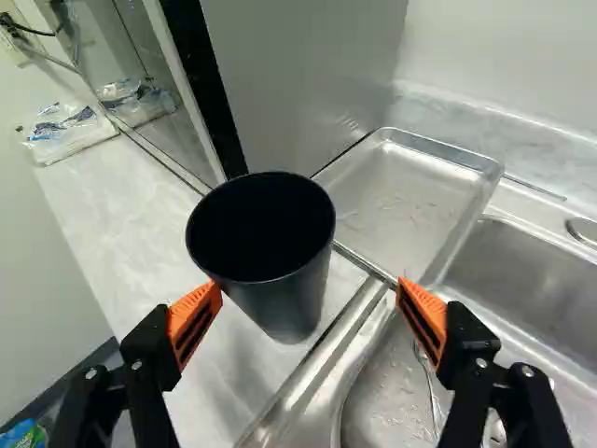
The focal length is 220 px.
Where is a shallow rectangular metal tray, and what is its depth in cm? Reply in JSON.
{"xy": [410, 202], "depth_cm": 34.0}
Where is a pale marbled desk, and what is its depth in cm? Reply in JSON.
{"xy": [113, 215], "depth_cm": 34.6}
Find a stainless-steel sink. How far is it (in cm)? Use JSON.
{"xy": [545, 280], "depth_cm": 32.2}
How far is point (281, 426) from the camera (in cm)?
18.6
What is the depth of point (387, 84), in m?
0.369
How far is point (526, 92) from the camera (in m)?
0.325
